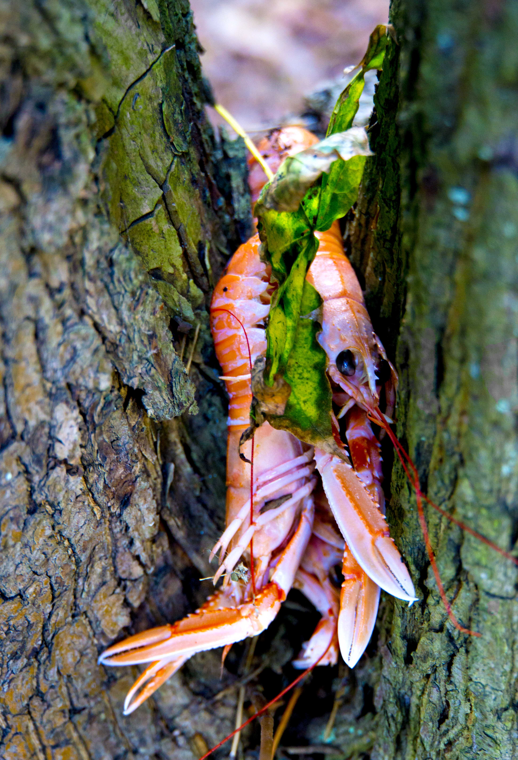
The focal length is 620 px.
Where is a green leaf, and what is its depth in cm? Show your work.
Position in the image: (291, 260)
Opposite edges: (279, 427), (379, 26)
Apparent size = √((379 - 279)² + (427 - 26)²) = 413 px
Actual size ≈ 13.5 cm
Distance = focal length · actual size / apparent size = 620 · 13.5 / 413 = 20.3 cm
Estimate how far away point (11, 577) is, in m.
0.211
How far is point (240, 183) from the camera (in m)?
0.292
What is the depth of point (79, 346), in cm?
19.2
